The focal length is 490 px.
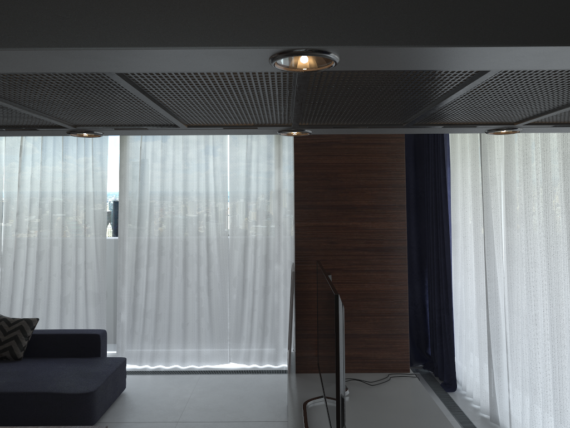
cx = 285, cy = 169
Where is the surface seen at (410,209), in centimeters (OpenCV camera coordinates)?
(131, 41, 514)

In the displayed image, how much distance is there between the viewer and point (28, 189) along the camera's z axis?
17.3 ft

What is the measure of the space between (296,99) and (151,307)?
5.05m

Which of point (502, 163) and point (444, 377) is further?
point (444, 377)

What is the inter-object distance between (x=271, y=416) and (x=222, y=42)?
4086mm

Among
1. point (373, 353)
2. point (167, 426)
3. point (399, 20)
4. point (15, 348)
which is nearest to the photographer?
point (399, 20)

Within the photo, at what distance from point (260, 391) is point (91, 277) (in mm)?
2153

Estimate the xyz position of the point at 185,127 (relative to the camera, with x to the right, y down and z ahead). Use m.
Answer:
(-0.14, -0.06, 0.71)

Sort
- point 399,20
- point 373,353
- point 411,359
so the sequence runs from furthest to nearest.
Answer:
point 411,359
point 373,353
point 399,20

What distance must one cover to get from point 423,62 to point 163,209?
497 centimetres

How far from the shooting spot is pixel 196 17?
34 cm

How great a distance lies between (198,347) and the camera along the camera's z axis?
5.05 meters

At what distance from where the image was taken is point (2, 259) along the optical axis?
517 centimetres

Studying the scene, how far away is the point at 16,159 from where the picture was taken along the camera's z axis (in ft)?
17.3

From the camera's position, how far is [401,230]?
3.47 meters

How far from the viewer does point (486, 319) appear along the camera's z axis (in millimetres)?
3891

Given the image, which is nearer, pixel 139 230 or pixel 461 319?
pixel 461 319

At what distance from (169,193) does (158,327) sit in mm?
1379

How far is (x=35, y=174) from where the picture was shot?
525cm

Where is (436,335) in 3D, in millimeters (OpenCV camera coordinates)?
(1459, 1592, 4747)

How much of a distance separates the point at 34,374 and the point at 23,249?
1.70 m

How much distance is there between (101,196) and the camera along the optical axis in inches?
206

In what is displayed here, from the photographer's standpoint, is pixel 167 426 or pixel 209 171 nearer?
pixel 167 426
